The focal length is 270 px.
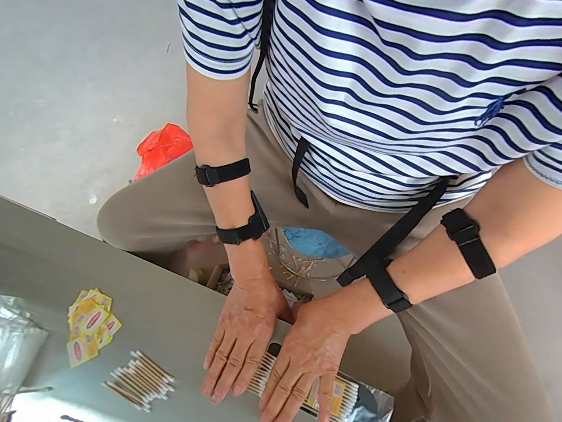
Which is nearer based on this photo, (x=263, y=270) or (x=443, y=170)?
(x=443, y=170)

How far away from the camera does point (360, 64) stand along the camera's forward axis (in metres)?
0.213

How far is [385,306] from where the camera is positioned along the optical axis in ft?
1.046

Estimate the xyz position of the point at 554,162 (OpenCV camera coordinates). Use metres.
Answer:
(0.197, -0.035, 0.197)

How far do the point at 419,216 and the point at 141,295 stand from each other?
17.31 inches

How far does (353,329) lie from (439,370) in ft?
0.507

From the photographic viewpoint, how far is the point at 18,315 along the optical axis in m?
0.435

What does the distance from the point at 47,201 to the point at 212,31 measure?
118.6 centimetres

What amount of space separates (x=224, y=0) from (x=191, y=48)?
0.061 metres

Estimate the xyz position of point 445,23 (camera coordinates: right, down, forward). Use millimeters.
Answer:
(96, -110, 160)

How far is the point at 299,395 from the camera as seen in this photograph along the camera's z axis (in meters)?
0.357

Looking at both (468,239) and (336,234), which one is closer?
(468,239)

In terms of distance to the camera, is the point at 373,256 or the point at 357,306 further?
the point at 373,256

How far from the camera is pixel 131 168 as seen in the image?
1.173 metres

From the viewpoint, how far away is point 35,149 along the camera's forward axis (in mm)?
1139

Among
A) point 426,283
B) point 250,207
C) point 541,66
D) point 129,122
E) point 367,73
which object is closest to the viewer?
point 541,66

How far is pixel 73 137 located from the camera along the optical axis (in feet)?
3.921

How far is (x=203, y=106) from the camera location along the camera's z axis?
0.967 feet

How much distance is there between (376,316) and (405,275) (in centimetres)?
6.7

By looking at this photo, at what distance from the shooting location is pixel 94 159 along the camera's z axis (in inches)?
46.11

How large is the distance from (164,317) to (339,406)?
28.5 centimetres

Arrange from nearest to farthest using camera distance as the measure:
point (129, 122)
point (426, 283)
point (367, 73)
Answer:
1. point (367, 73)
2. point (426, 283)
3. point (129, 122)

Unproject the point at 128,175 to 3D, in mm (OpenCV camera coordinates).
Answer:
(-651, -153, 1169)
